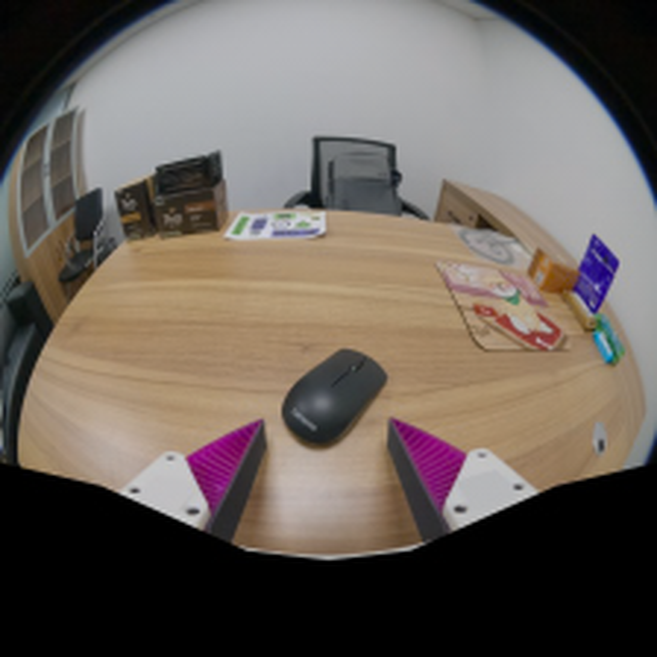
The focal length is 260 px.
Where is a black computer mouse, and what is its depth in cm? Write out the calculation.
Location: (324, 403)
Endpoints: (310, 373), (354, 417)
Span in the image = √((354 − 310)² + (417 − 373)²) = 62 px
Physical span ≈ 5.2 cm
Depth = focal length × physical span / span in the image = 260 × 5.2 / 62 = 21.8 cm
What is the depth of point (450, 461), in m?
0.099
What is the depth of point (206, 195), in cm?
41.0
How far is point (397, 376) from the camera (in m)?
0.256
